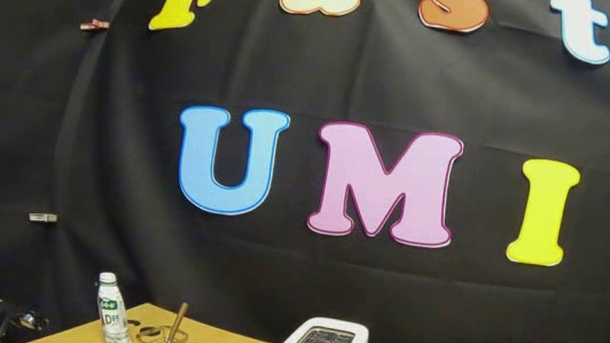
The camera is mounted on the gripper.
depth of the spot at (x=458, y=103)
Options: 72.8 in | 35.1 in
35.1 in
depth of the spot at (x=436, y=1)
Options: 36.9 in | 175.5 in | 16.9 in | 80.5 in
36.9 in
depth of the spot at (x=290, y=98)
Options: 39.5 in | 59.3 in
39.5 in
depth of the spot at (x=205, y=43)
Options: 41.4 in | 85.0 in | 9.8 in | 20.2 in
41.4 in
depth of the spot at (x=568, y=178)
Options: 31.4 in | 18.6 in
31.4 in
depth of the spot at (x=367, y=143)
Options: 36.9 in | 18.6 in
36.9 in
